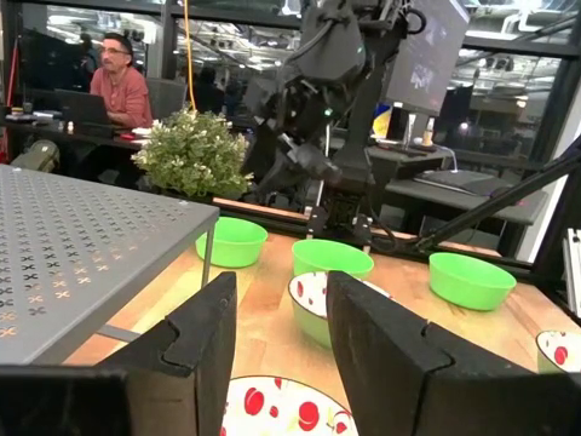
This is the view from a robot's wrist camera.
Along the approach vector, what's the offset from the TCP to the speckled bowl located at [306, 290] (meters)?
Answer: 0.307 meters
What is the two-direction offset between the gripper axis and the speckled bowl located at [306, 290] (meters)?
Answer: Right: 0.067 meters, then down: 0.175 meters
